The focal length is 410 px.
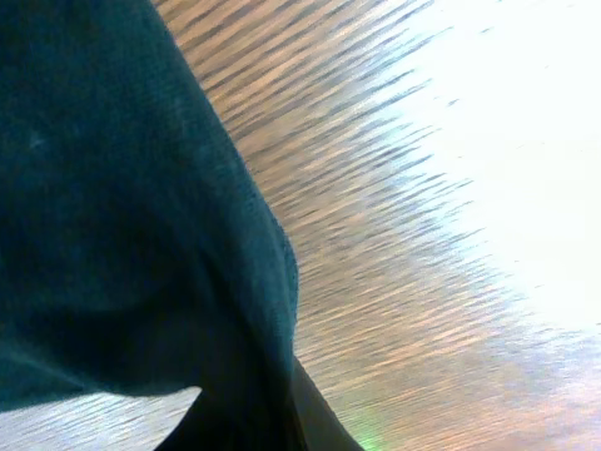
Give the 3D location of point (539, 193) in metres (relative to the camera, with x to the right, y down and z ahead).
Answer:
(0.049, -0.007, 0.088)

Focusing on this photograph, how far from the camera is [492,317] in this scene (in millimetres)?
109

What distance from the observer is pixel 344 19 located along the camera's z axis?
2.52 inches

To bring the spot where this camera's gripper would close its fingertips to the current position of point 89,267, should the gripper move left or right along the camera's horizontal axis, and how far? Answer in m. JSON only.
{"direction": "left", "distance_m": 0.035}

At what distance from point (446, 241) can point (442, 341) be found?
1.35 inches

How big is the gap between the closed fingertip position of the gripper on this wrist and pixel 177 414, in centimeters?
4.3

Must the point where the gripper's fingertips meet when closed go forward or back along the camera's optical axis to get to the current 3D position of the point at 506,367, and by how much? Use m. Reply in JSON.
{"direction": "forward", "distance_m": 0.028}

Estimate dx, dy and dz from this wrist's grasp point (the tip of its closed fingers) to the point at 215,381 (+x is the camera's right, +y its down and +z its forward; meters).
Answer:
(-0.006, -0.006, -0.020)

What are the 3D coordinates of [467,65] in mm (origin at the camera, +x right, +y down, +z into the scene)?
(28, -27, 71)

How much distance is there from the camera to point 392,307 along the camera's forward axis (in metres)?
0.103

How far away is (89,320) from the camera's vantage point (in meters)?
0.090

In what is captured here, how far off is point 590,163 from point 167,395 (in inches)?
4.52

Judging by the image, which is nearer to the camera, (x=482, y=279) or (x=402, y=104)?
(x=402, y=104)

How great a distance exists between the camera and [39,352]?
9.1 centimetres

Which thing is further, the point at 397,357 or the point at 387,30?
the point at 397,357

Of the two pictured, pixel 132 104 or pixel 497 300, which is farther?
pixel 497 300

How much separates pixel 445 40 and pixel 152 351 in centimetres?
9.1

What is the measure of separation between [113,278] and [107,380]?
35 millimetres

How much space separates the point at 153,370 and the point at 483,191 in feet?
0.291

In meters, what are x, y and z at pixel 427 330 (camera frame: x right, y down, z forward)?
(0.033, 0.027, 0.109)

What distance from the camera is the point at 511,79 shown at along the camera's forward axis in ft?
0.240

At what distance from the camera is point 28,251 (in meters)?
0.078

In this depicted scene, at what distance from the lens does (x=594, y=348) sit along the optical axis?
12.1 cm

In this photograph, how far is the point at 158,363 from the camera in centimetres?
10.1

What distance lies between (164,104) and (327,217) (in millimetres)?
39
